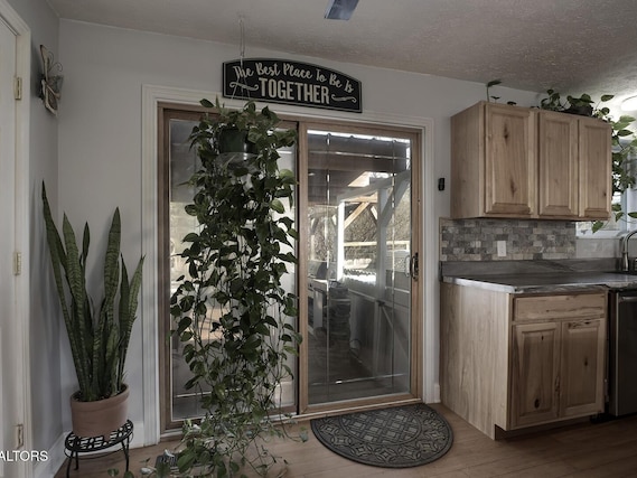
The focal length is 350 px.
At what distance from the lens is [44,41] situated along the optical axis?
5.61ft

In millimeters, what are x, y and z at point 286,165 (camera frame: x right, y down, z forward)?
(-220, -495, 2368)

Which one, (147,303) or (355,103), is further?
(355,103)

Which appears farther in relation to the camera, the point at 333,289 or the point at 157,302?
the point at 333,289

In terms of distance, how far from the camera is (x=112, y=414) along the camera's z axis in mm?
1643

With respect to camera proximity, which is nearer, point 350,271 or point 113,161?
point 113,161

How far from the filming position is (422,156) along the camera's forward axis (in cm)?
264

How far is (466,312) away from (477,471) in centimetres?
92

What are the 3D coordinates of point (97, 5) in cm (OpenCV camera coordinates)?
(-113, -120, 178)

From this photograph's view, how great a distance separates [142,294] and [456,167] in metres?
2.29

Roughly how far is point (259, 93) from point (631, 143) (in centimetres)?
326

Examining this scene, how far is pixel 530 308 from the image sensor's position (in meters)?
2.15

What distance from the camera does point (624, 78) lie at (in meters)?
2.71

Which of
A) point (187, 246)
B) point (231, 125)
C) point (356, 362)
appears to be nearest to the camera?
point (231, 125)

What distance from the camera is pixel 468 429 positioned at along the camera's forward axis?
231cm

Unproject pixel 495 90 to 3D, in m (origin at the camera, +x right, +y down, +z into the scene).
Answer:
(1.38, -1.17, 2.84)

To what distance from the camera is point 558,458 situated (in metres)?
2.02

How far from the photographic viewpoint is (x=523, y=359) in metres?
2.15

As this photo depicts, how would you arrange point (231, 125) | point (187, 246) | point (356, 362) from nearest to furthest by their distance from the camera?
point (231, 125) → point (187, 246) → point (356, 362)

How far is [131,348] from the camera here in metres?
2.01

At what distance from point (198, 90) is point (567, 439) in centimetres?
308

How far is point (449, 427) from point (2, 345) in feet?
7.98

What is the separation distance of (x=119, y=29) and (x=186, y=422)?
7.29ft
